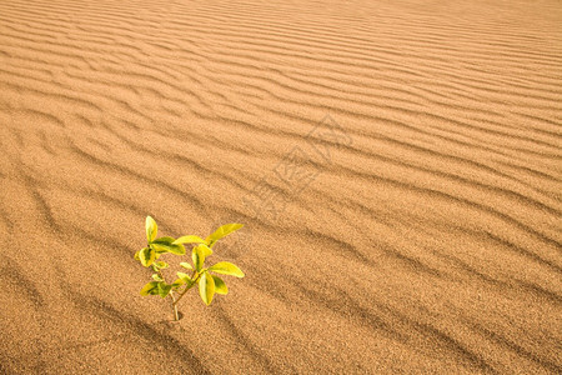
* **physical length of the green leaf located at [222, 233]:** 5.4 cm
